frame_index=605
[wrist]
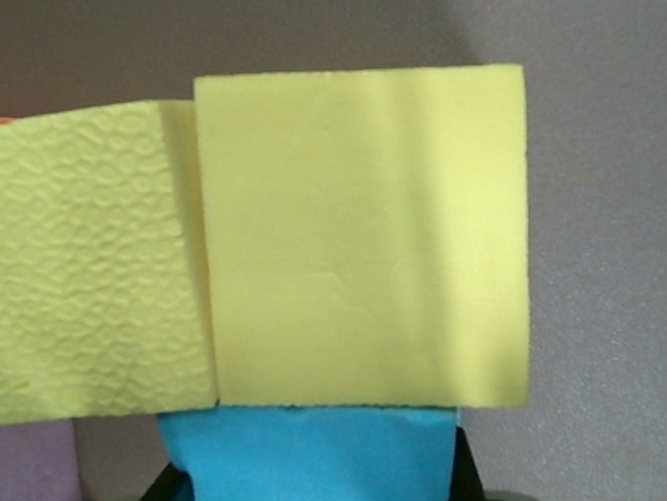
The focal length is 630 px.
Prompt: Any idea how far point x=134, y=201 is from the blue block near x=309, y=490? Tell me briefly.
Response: Approximately 6.3 cm.

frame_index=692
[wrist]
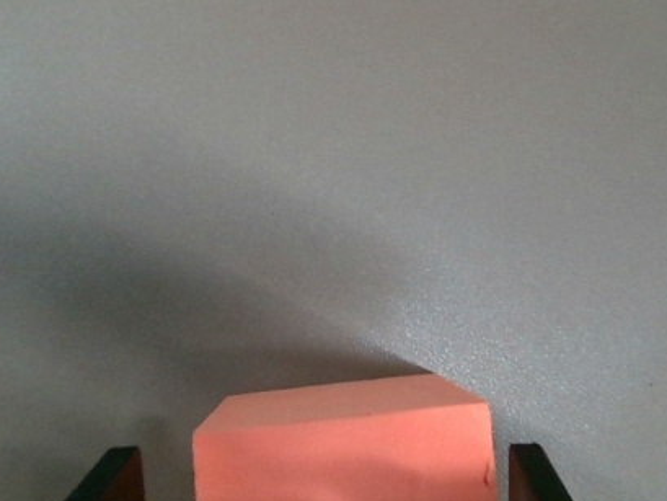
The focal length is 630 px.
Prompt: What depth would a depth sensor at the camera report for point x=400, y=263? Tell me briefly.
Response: That's 19.2 cm.

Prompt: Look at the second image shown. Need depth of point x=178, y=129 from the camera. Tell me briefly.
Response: The camera is 19.3 cm from point x=178, y=129.

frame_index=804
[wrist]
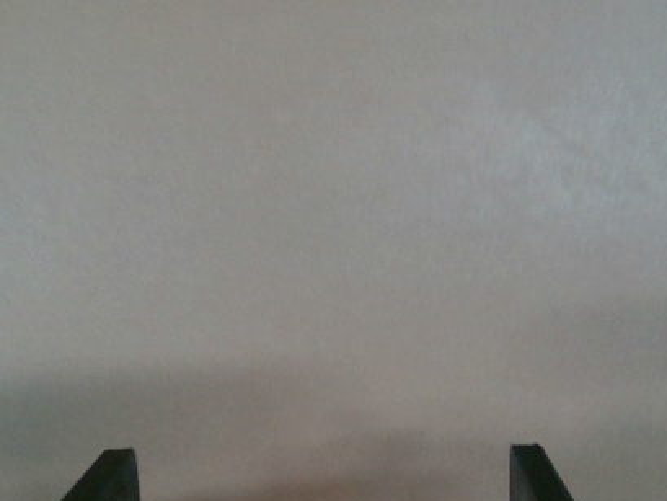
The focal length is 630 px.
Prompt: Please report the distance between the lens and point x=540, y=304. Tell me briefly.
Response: Point x=540, y=304 sits about 24.0 cm away.

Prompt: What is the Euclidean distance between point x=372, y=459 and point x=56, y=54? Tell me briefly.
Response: The distance is about 19.7 cm.

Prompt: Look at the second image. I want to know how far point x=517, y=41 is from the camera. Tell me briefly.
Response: That's 20.0 cm.

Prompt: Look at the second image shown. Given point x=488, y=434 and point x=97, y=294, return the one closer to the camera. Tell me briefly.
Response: Point x=488, y=434 is the nearer one.

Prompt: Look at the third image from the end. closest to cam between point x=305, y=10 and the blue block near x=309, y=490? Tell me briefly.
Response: The nearer one is the blue block near x=309, y=490.

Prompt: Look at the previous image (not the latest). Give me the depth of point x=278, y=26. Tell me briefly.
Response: 19.8 cm from the camera.

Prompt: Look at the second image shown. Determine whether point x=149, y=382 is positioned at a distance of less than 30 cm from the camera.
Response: yes

